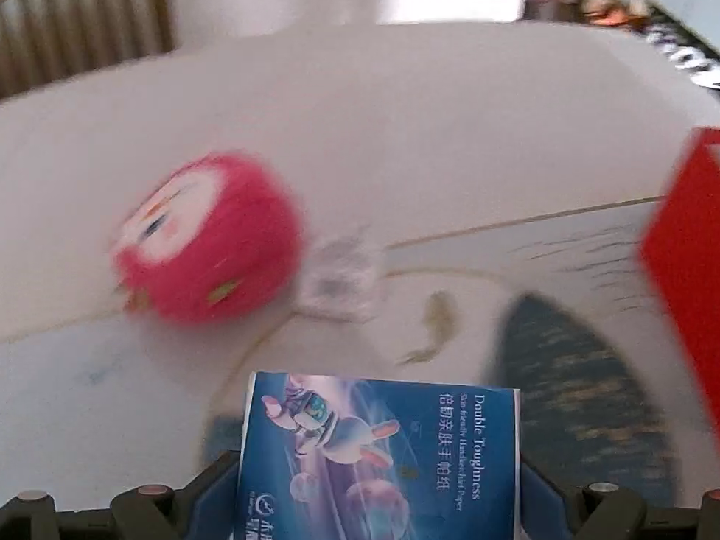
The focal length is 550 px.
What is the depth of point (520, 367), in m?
0.290
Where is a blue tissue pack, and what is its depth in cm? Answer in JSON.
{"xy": [380, 472], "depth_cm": 13.1}
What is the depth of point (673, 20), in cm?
195.5
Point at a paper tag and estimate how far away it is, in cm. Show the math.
Location: (343, 281)
Edges: (334, 320), (349, 234)
Apparent span = √((349 - 334)² + (320 - 234)²) = 87 px
Real span ≈ 4.9 cm
Distance = focal length × real span / apparent span = 550 × 4.9 / 87 = 31.0 cm
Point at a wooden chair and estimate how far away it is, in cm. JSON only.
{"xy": [67, 15], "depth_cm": 83.0}
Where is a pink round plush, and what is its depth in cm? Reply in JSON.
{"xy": [211, 236], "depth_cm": 23.6}
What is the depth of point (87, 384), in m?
0.273
